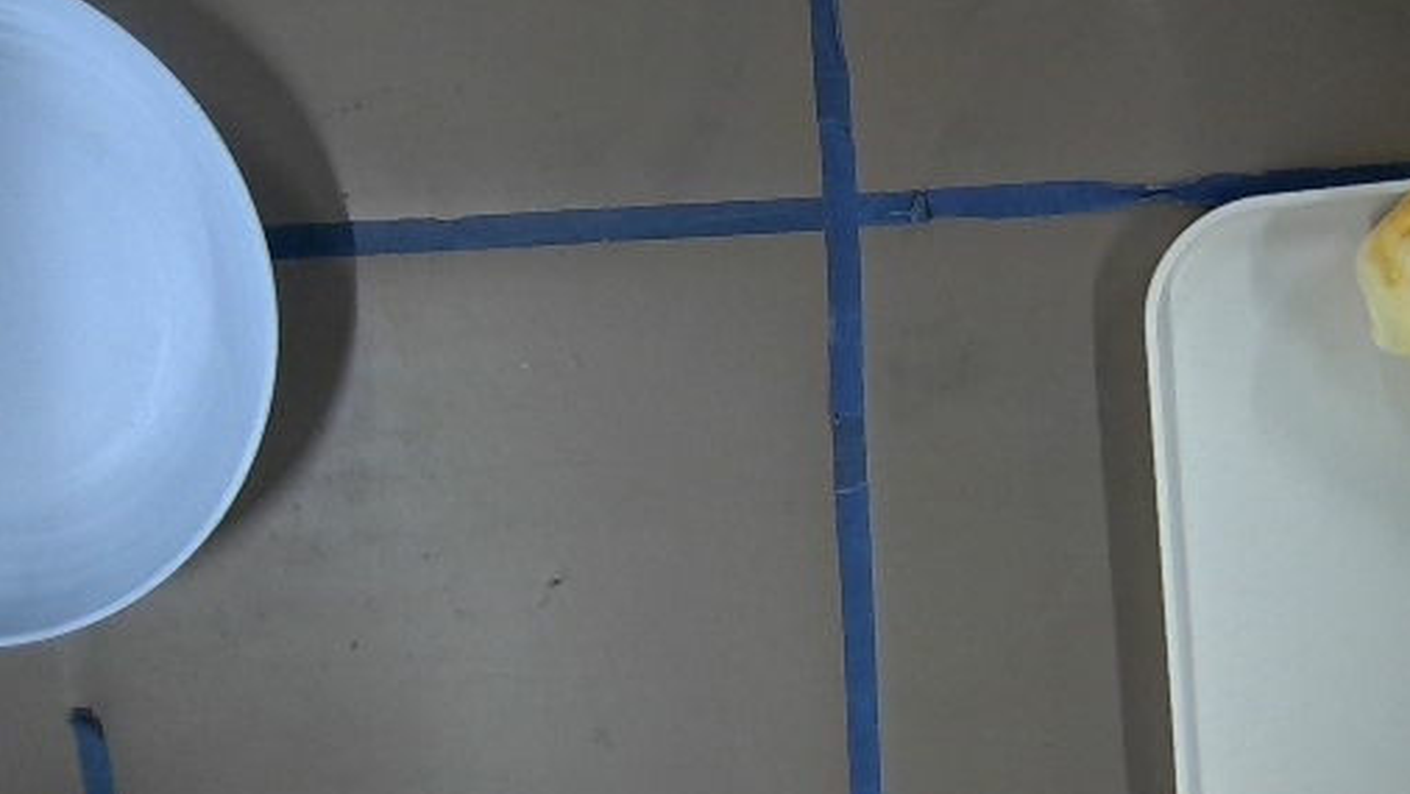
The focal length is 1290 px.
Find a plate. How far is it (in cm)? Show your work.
Location: (90, 271)
Endpoints: (93, 9), (93, 619)
Size in pixels = 619 - 9 = 610 px
Physical size: about 17.8 cm
Depth = focal length * physical size / size in pixels = 1290 * 17.8 / 610 = 37.6 cm
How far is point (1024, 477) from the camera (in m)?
0.395
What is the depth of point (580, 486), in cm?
39.7
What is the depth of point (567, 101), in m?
0.378
